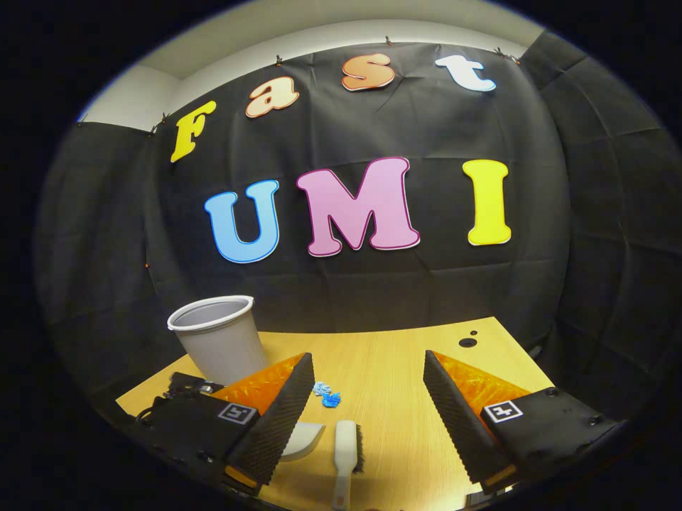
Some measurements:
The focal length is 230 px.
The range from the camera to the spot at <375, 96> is 248 mm.
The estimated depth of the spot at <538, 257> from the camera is 241 mm.
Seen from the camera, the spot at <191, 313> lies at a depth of 218 mm.
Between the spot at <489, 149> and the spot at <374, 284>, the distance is 269 mm.
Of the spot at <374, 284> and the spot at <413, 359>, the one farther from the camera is the spot at <374, 284>.
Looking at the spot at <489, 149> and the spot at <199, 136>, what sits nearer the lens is the spot at <489, 149>.
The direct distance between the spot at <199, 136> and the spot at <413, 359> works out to 509 mm.
